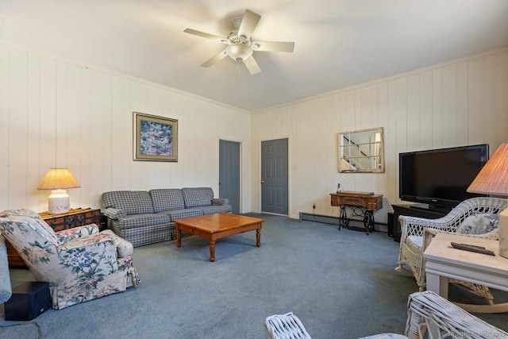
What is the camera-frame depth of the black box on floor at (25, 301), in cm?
177.3
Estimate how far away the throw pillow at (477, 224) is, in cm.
205.3
